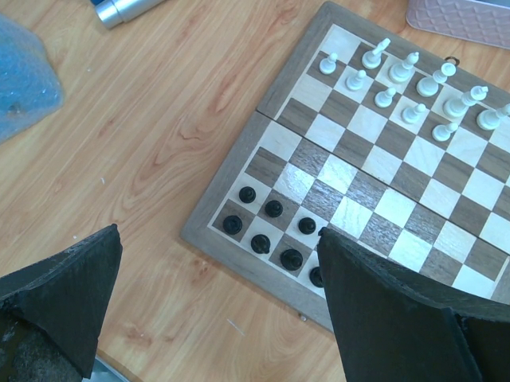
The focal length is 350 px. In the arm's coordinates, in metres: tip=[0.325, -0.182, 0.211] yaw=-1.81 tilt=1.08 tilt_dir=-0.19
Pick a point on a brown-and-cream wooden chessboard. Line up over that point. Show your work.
Brown-and-cream wooden chessboard: at (442, 203)
Spot straight below the gripper: (233, 247)
Error right in the picture ≈ 0.195 m
Error up in the picture ≈ 0.043 m
Picture right, in the arm's axes = (cos(yaw), sin(yaw)) = (cos(-1.81), sin(-1.81)) = (-0.237, -0.972)
Picture up, in the arm's axes = (-sin(yaw), cos(yaw)) = (0.972, -0.237)
Move = error right · picture right + error up · picture up = 0.195 · (-0.237, -0.972) + 0.043 · (0.972, -0.237) = (-0.004, -0.200) m
Goal = tip + move = (0.325, -0.182) + (-0.004, -0.200) = (0.321, -0.382) m
Length of the move = √((-0.004)² + (-0.200)²) = 0.200 m
Lined up before moving (within 0.02 m)? 0.200 ≥ 0.02, so no
